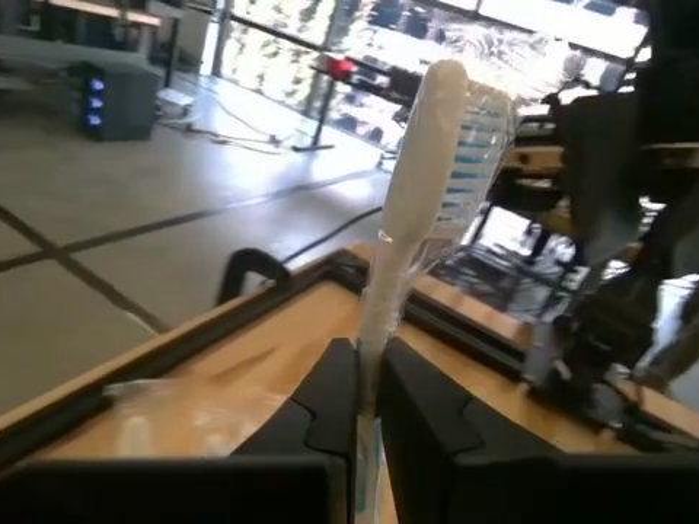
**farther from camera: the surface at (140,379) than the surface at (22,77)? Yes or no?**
no

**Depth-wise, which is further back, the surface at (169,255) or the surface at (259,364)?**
surface at (169,255)

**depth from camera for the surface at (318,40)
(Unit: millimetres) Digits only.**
4841

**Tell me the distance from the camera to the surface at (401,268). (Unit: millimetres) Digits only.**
92

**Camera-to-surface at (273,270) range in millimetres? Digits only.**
614

